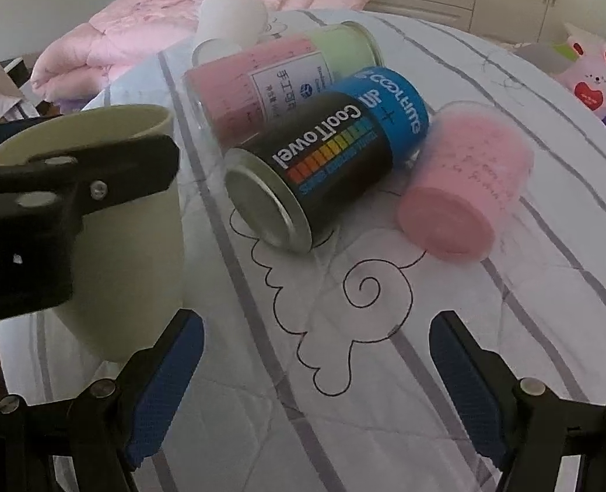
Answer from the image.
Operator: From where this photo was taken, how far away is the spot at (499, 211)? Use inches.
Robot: 6.0 inches.
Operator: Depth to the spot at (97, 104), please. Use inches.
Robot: 11.9 inches.
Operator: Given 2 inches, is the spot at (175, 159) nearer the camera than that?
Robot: No.
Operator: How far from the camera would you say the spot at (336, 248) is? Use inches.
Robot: 7.7 inches.
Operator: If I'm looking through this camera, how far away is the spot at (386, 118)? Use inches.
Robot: 6.9 inches.
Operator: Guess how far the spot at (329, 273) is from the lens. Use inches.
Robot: 7.4 inches.
